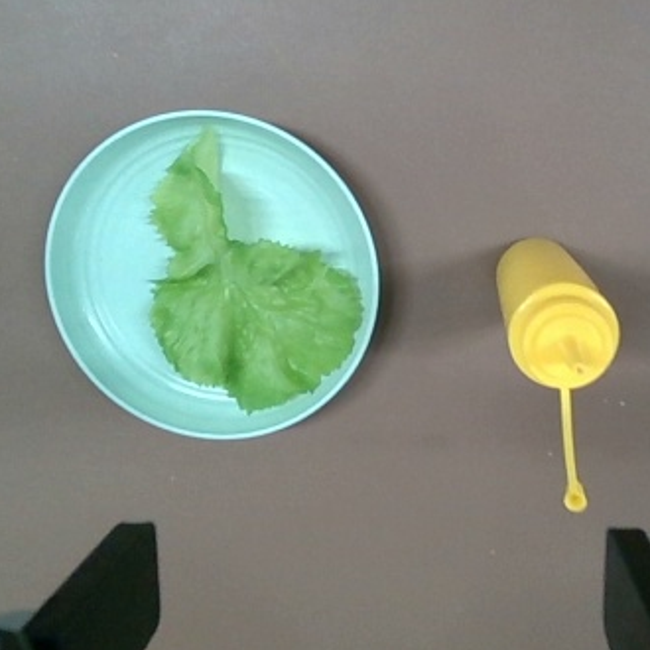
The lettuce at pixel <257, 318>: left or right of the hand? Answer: left
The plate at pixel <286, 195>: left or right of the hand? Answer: left
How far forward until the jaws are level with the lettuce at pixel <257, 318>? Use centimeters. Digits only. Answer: 29.8
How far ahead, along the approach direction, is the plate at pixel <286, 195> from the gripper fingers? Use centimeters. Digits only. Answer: 30.2
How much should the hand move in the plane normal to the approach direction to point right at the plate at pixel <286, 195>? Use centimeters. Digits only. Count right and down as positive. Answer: (-7.7, -6.8)
